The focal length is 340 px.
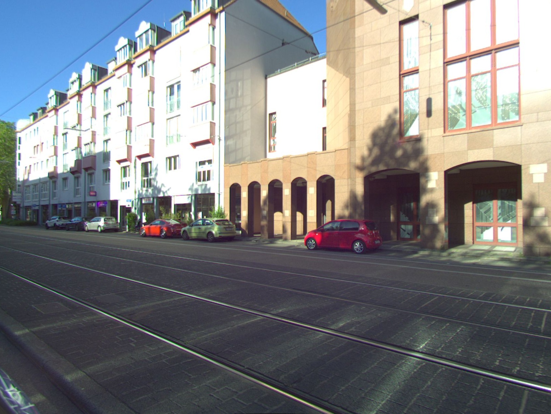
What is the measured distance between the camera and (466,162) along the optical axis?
1591cm

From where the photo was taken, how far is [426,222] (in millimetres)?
15129

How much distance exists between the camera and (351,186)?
56.9 ft

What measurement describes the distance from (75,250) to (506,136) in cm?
1634

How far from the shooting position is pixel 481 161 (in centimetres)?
1569

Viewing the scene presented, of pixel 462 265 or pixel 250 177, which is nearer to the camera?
pixel 462 265

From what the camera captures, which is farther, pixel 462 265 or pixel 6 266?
pixel 462 265

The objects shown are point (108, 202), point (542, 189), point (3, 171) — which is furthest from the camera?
point (3, 171)

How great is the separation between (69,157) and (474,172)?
144 feet

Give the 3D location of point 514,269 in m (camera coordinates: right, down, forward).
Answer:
(6.43, 1.64, 9.33)

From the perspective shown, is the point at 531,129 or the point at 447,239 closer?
the point at 531,129

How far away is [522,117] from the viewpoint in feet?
42.4

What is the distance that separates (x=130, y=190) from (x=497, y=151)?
3000 centimetres

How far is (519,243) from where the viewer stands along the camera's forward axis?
15.2 m

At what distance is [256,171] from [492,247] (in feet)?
43.7

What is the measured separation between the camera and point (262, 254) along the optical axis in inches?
474

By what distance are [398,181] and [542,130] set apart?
7206 millimetres

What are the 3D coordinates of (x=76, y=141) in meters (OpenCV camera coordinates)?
(-23.78, -7.55, 40.85)

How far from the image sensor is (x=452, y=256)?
12657 mm

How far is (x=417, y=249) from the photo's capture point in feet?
48.4

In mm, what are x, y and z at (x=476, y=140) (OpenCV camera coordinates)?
(8091, -2596, 13924)

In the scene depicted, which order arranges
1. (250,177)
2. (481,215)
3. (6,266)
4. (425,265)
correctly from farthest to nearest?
(250,177) > (481,215) > (425,265) > (6,266)

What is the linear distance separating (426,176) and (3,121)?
86.3 meters
